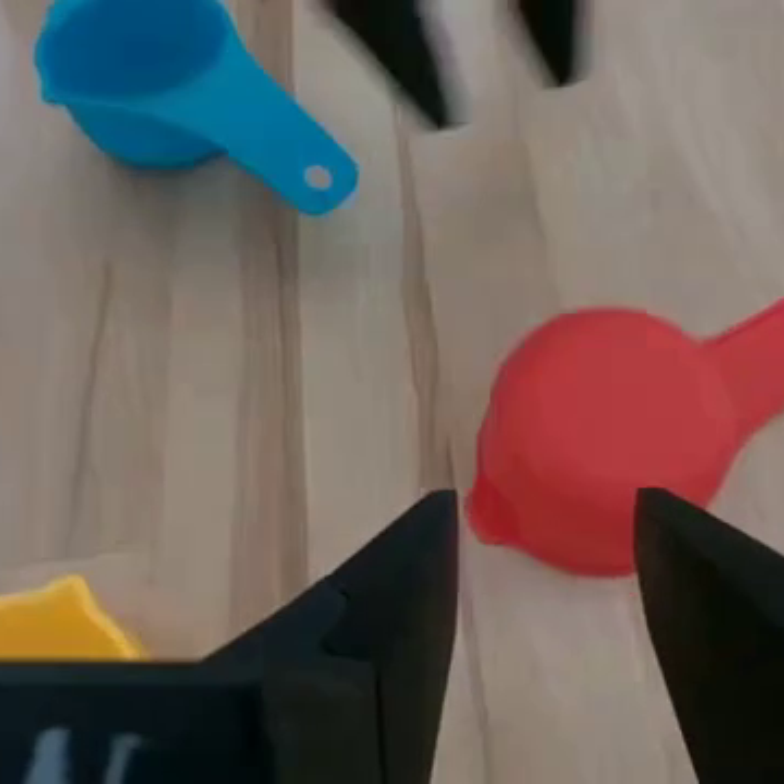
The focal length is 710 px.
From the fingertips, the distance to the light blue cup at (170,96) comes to 0.21 m.
